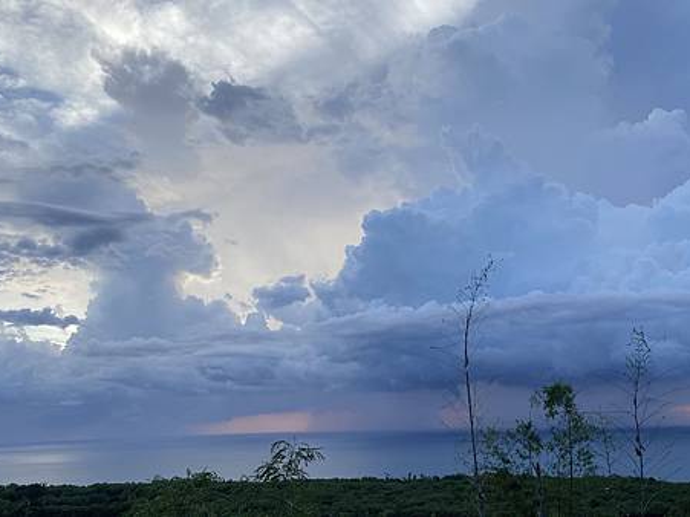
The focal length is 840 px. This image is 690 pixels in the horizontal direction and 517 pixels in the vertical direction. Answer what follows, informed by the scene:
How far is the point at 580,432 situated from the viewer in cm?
3288

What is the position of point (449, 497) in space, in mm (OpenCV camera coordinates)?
(8019, 18446, 64699)

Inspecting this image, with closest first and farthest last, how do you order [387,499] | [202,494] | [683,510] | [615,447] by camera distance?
[202,494], [615,447], [683,510], [387,499]

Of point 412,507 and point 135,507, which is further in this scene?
point 412,507

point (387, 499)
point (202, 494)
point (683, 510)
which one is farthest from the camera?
point (387, 499)

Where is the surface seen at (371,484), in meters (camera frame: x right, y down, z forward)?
(2.34, 20.24, 75.36)

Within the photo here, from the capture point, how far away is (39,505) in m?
68.9

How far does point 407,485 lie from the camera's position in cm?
7384

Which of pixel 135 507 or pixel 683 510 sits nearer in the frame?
pixel 135 507

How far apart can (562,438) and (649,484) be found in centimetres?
3302

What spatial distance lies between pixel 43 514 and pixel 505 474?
4373cm

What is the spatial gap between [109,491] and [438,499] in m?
30.4

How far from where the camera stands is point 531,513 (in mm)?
40474

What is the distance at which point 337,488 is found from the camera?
7182 cm

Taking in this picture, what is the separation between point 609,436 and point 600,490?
86.3 feet

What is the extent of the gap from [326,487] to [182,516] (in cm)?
5244

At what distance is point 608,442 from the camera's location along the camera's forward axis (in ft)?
106

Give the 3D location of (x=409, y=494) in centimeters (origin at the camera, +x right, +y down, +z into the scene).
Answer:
(520, 1912, 6797)

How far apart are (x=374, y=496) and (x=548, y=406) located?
39.0 metres

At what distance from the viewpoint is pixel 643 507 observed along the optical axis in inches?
1055

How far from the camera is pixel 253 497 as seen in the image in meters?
23.4

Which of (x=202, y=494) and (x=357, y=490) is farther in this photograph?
(x=357, y=490)

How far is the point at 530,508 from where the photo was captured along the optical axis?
40.6m
